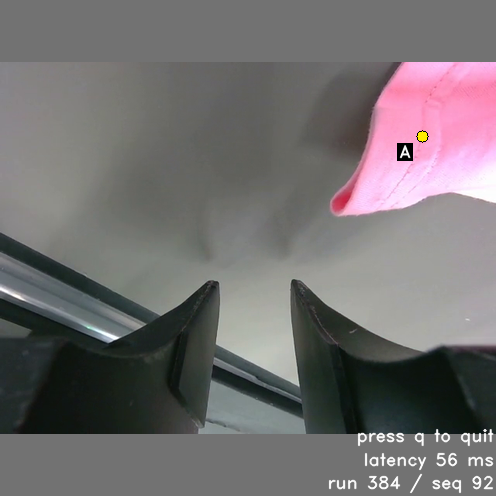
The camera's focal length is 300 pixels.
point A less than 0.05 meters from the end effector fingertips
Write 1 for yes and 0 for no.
0
